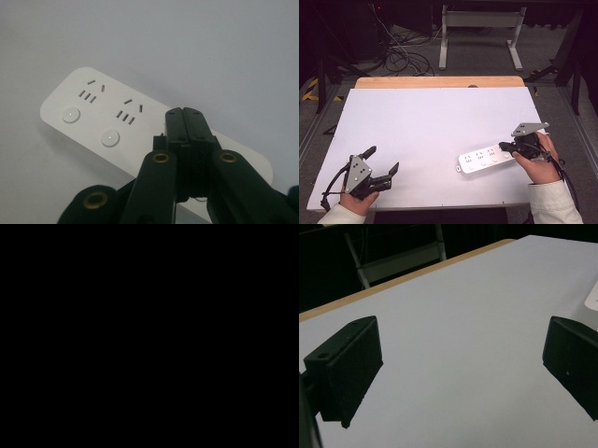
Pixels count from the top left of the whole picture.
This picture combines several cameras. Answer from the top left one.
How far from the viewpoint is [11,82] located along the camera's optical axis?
0.232 m

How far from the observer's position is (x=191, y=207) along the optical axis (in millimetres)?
144

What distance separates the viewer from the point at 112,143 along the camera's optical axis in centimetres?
16.6

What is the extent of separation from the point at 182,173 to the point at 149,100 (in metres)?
0.114

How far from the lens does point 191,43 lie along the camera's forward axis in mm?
256

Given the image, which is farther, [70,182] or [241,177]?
[70,182]

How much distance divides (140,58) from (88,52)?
0.210 ft

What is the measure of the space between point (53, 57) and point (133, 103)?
13.1cm

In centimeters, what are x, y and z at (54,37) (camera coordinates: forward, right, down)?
(26.2, -11.9, -9.5)

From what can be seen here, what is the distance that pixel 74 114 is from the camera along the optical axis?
0.178 m

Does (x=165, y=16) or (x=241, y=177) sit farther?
(x=165, y=16)

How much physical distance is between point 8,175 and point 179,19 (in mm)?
265

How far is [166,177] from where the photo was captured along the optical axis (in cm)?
6.1

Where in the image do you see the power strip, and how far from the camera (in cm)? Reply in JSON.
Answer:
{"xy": [89, 112], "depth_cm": 18.1}

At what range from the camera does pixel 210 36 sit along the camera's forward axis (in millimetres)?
261

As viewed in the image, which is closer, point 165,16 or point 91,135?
point 91,135

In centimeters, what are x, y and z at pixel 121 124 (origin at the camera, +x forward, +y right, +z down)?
(17.5, -2.4, 1.1)

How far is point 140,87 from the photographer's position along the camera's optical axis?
228 millimetres
